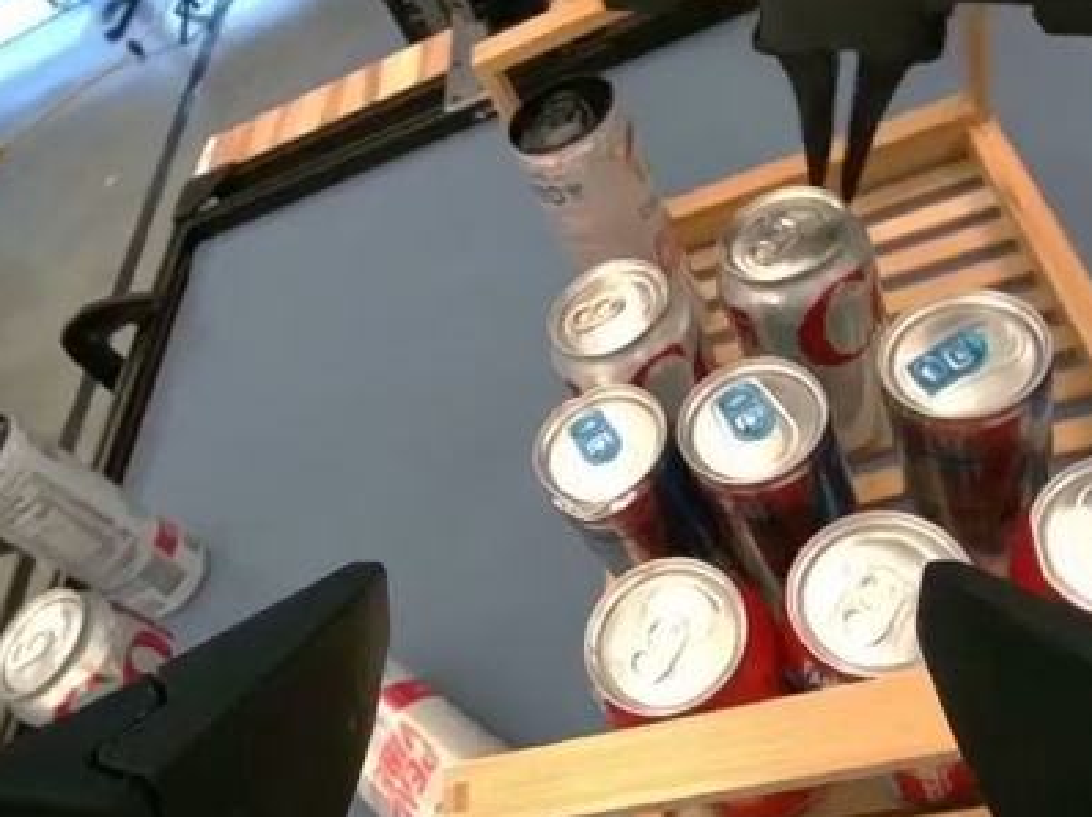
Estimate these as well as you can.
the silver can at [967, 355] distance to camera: 0.286 metres.
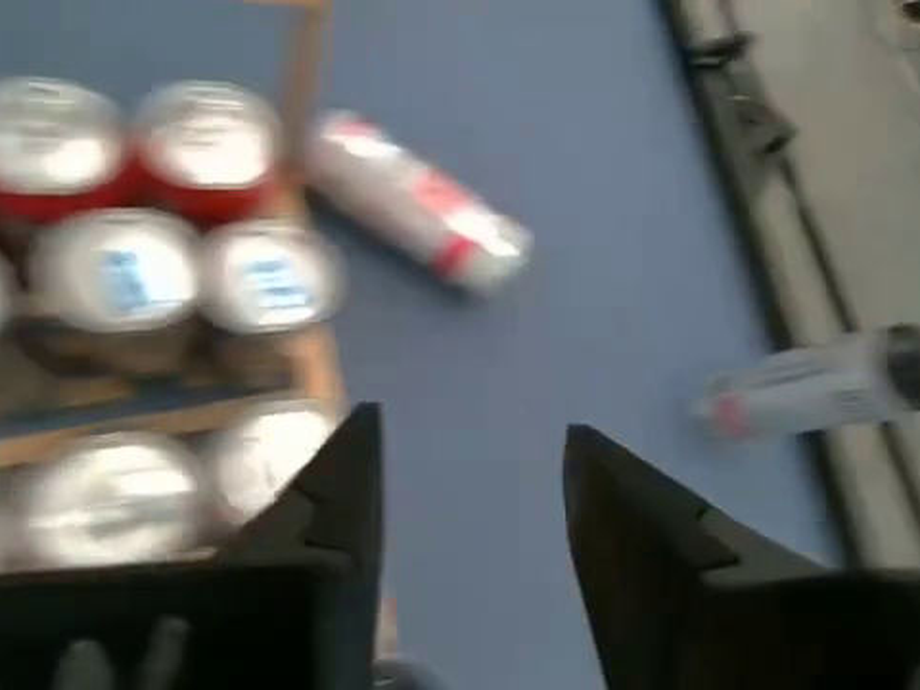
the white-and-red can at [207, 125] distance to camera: 0.283 metres.
